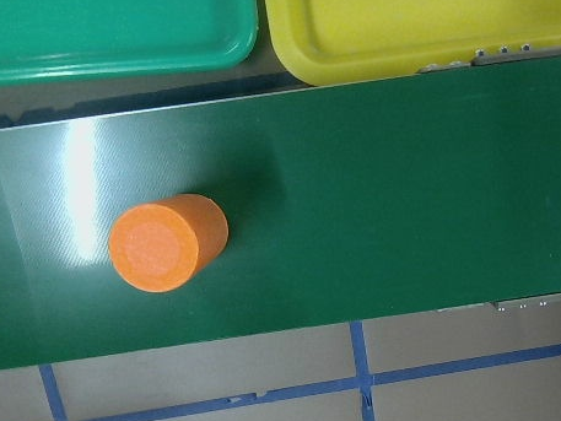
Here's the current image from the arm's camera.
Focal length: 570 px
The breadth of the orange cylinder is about 0.04 meters.
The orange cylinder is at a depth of 0.28 meters.
